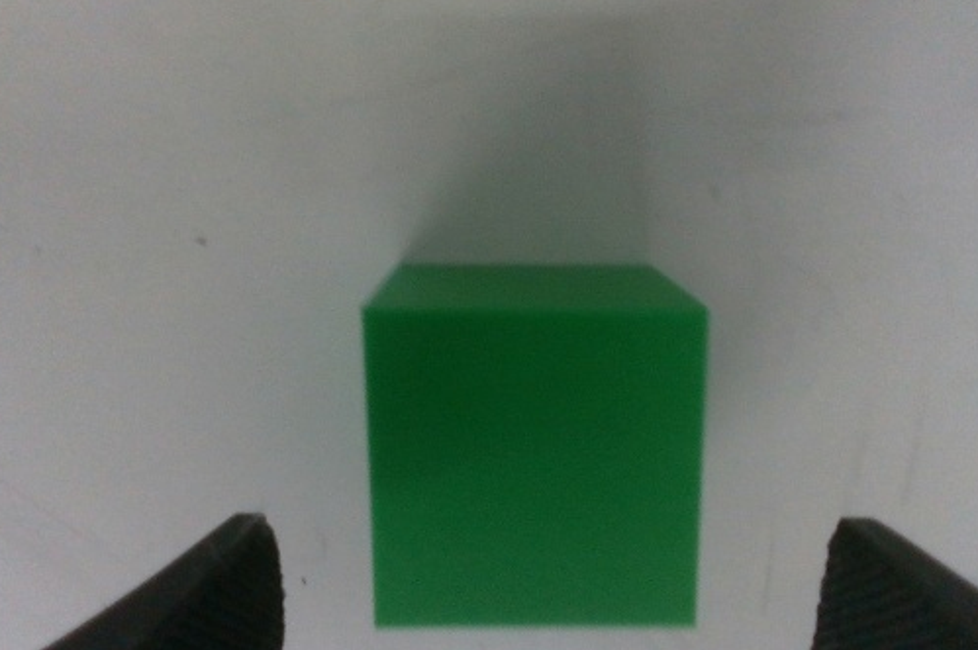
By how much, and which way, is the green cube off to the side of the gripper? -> left: 0.2 cm
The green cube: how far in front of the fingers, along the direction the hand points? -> 2.5 cm
